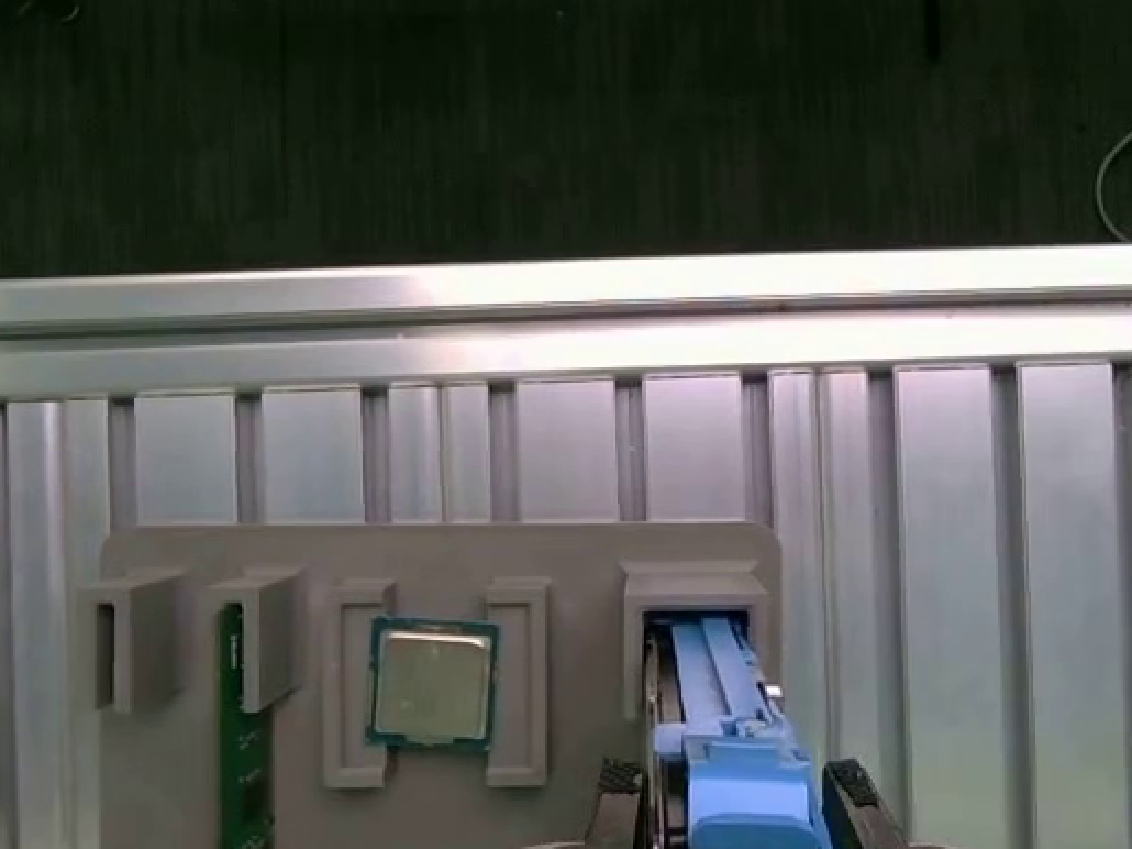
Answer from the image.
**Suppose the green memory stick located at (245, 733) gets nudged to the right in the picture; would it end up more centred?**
yes

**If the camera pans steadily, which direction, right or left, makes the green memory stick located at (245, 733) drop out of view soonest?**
right

